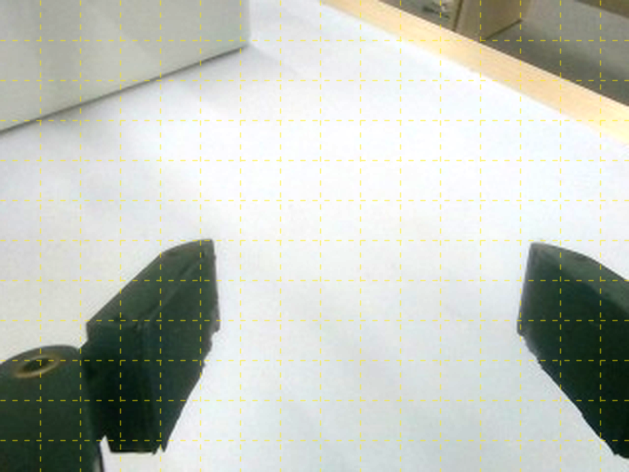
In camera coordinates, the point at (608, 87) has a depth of 1629 millimeters.
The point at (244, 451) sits 178 millimeters from the camera.
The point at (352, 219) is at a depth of 264 millimeters.
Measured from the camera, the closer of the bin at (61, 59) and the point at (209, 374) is the point at (209, 374).
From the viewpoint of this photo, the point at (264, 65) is 381 millimeters away.
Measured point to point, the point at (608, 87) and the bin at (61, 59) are 1935 millimeters apart.
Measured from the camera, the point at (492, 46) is 1889 millimeters away.
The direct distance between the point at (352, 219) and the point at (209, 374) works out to 122 millimeters.
